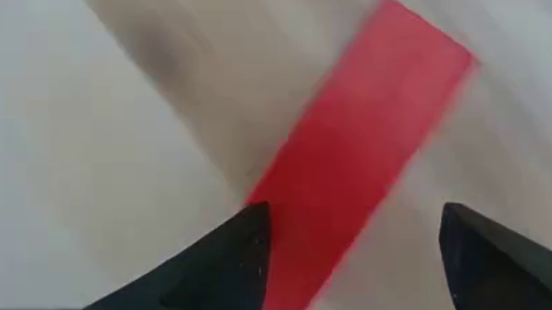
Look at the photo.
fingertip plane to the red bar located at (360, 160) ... 7 millimeters
